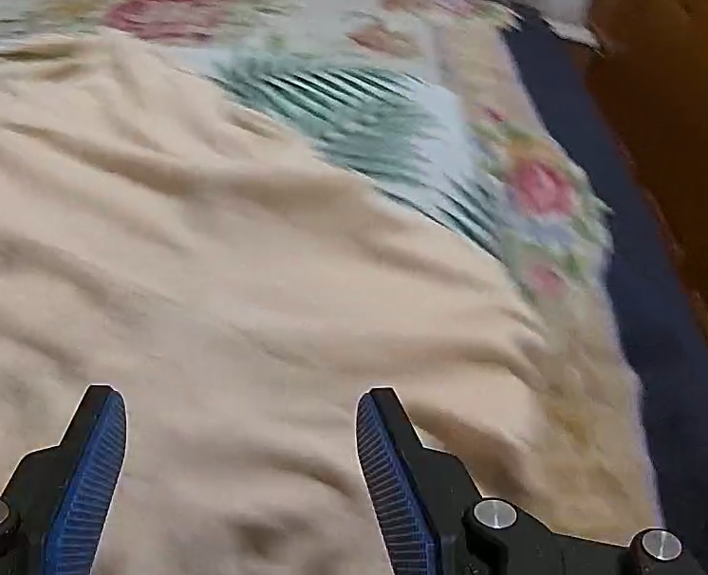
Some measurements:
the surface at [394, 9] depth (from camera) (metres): 1.016
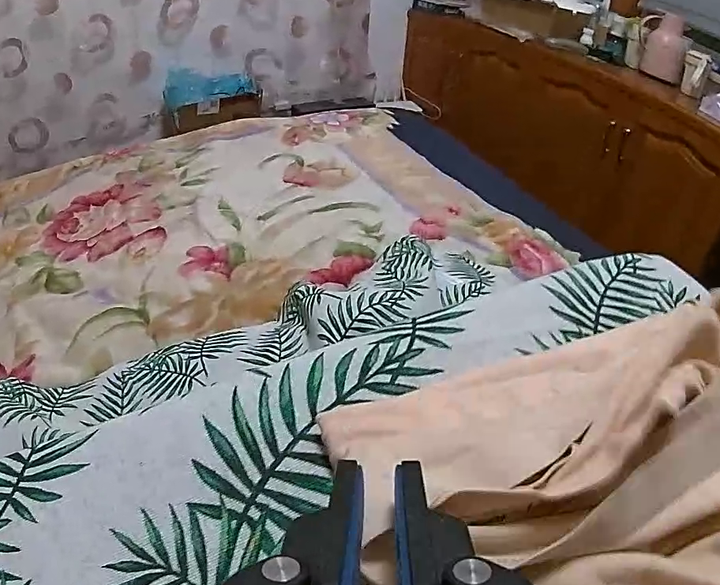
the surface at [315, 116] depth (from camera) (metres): 1.234
